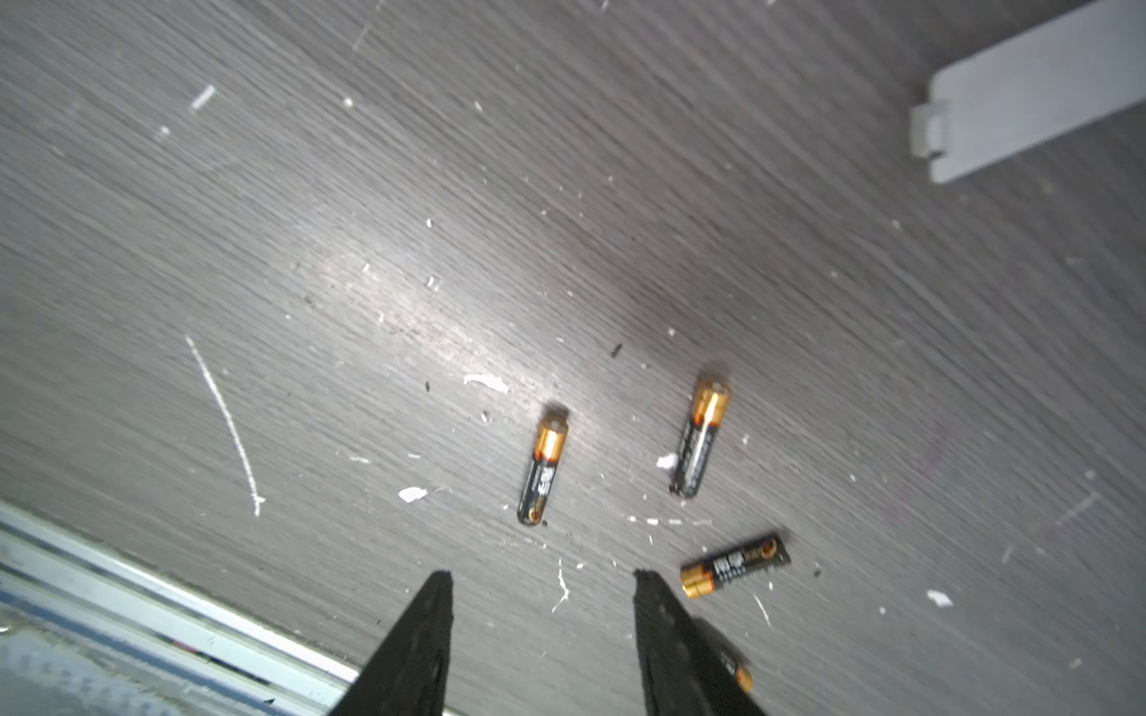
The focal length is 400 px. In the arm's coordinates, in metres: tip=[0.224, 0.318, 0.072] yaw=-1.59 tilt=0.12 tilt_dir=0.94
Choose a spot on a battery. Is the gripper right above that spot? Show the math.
Battery: at (714, 573)
Going straight down, the gripper lands at: (560, 449)
Offset right in the image ≈ 0.065 m
Offset up in the image ≈ -0.058 m
Image right, in the arm's axes = (cos(yaw), sin(yaw)) = (cos(-1.59), sin(-1.59)) = (-0.019, -1.000)
Image up, in the arm's axes = (-sin(yaw), cos(yaw)) = (1.000, -0.019)
Move = offset right * image right + offset up * image up = 0.065 * (-0.019, -1.000) + (-0.058) * (1.000, -0.019) = (-0.059, -0.064) m
Goal = tip + move = (0.224, 0.318) + (-0.059, -0.064) = (0.165, 0.254) m
Distance to move = sqrt((-0.059)^2 + (-0.064)^2) = 0.087 m
Lined up (within 0.02 m)? 0.087 >= 0.02, so no
